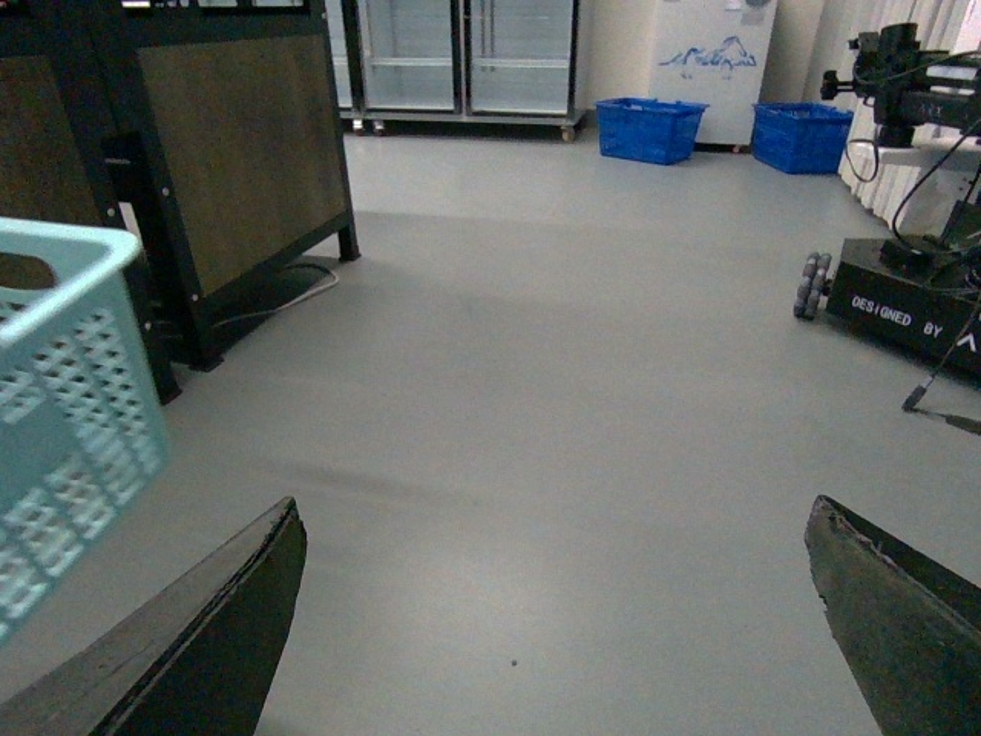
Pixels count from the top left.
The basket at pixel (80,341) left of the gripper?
Yep.
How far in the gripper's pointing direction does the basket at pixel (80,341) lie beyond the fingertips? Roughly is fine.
26 cm.
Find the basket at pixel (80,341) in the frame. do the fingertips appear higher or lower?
Lower.
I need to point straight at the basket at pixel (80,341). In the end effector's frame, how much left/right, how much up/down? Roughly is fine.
Left 26 cm, down 10 cm.
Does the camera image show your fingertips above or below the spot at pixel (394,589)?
Above.
